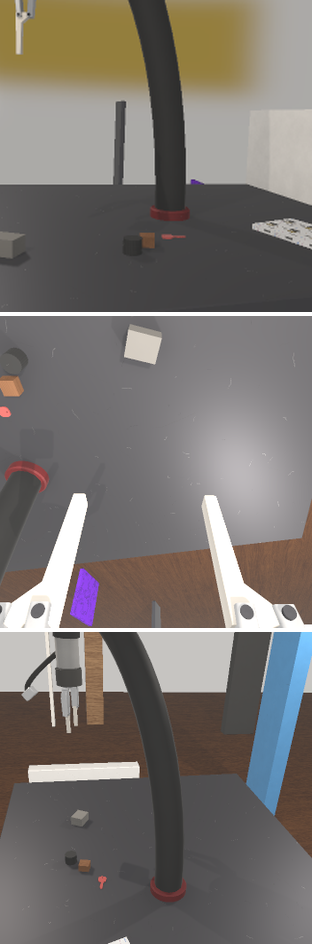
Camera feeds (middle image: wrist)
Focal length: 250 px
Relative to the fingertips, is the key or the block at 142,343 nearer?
the block

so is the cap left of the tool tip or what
yep

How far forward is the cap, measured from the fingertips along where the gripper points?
0.281 m

